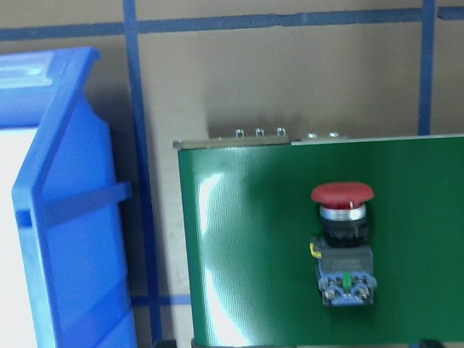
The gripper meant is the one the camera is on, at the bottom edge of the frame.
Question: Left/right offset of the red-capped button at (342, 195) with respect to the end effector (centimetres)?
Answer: right: 3.5 centimetres

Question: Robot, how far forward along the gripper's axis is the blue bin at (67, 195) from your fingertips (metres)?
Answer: 0.099 metres

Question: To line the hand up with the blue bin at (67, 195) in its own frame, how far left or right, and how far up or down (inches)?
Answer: left: 5.7 inches, then up: 2.1 inches

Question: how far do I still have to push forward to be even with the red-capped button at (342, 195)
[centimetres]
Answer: 10.8 centimetres

